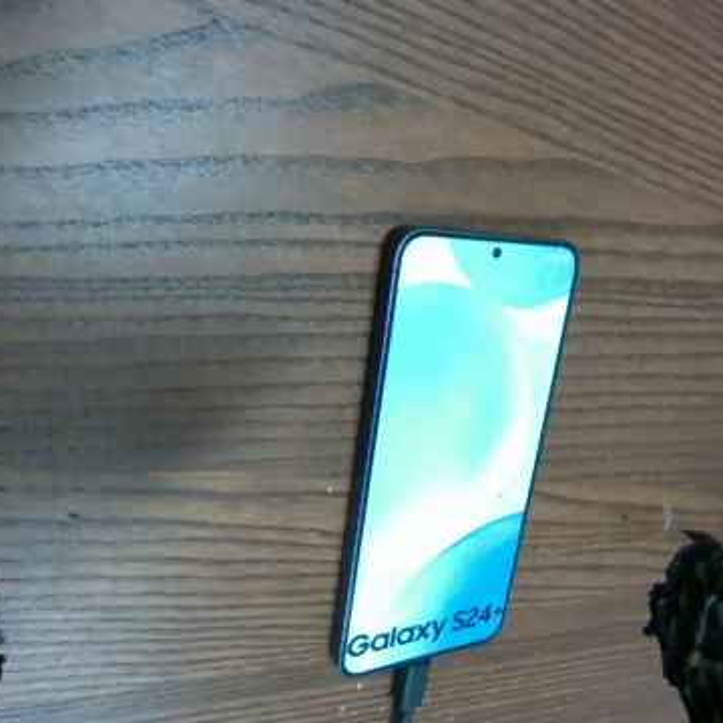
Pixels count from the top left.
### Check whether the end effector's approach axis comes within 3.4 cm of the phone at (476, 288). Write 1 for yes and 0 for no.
0

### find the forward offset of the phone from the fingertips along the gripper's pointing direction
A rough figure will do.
12 cm

